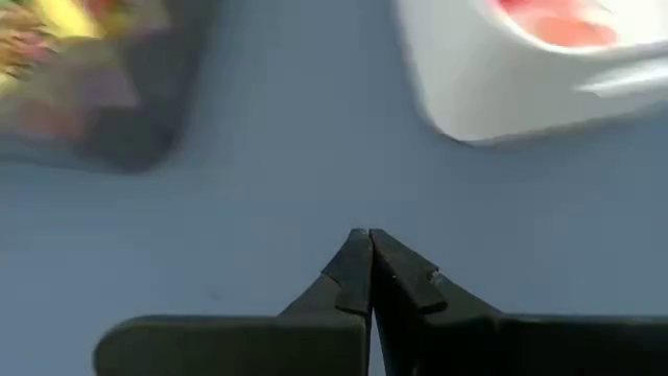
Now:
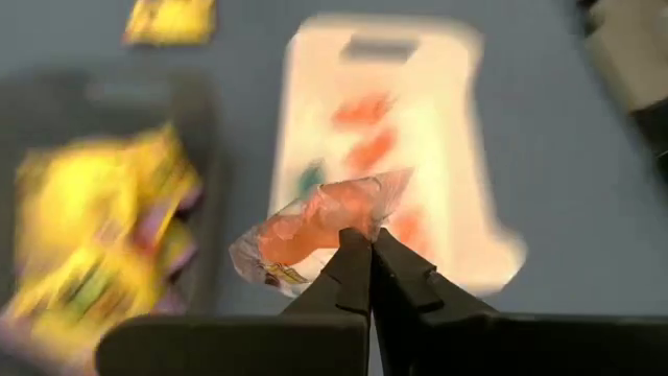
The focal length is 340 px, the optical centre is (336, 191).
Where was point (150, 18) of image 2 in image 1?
out of view
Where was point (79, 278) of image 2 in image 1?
out of view
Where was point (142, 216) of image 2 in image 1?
out of view
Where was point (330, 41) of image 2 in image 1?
out of view
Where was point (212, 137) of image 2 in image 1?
out of view
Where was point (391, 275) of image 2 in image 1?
on the gripper
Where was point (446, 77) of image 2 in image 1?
out of view
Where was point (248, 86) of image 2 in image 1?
out of view
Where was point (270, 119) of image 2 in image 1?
out of view
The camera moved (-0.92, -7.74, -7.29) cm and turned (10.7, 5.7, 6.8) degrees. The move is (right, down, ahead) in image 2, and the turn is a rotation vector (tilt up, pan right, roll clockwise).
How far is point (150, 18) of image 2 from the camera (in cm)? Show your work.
Same point in image 1: out of view, so can't triangulate
Depth ≈ 32.8 cm
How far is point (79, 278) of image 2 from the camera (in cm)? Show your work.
Same point in image 1: out of view, so can't triangulate
Depth ≈ 18.7 cm
